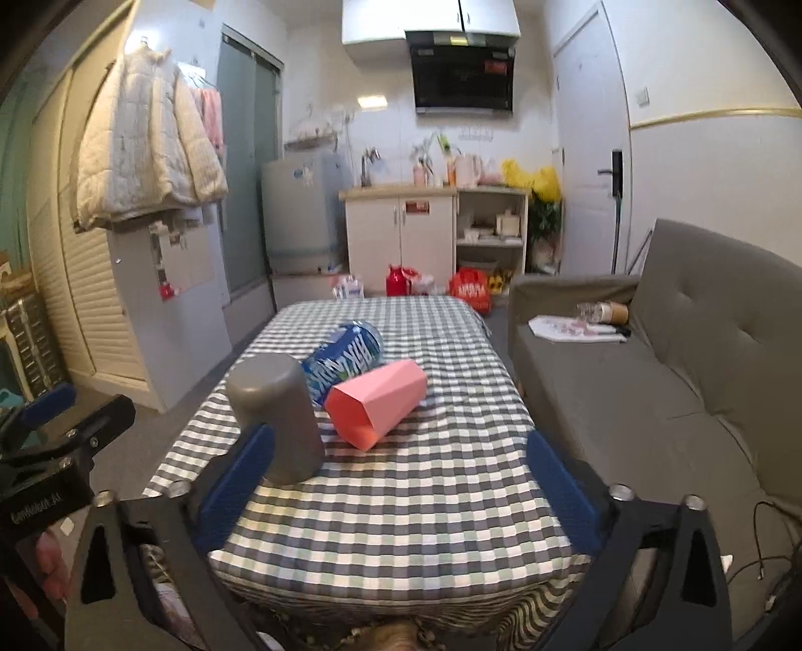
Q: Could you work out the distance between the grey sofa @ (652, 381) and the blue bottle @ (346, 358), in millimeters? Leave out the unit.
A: 846
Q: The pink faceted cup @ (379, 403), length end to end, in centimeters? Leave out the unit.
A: 10.7
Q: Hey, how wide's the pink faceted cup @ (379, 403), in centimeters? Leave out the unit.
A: 5.8
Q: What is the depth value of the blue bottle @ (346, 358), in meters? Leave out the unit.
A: 0.327
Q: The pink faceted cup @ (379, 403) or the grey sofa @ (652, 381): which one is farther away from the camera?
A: grey sofa
